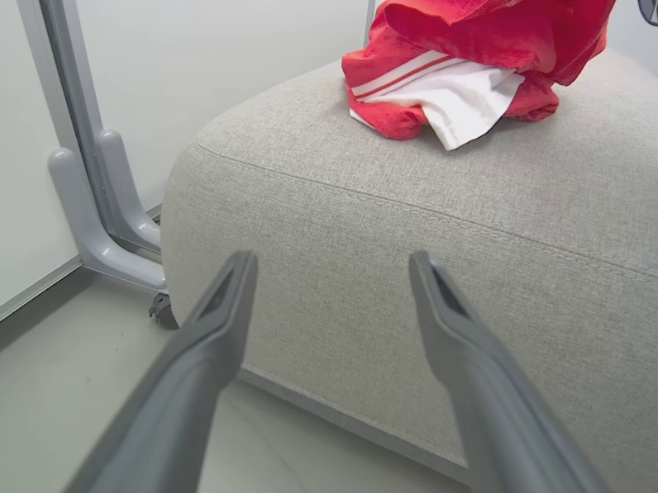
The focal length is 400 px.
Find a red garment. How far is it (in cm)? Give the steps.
Pixel: (505, 9)
Edge pixels: (368, 45), (604, 45)
Size in pixels = 604 − 368 = 236 px
Physical size ≈ 18.8 cm
Distance from the camera = focal length × physical size / size in pixels = 400 × 18.8 / 236 = 31.9 cm
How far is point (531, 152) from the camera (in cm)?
31.1
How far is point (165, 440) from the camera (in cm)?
6.3
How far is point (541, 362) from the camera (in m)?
0.265
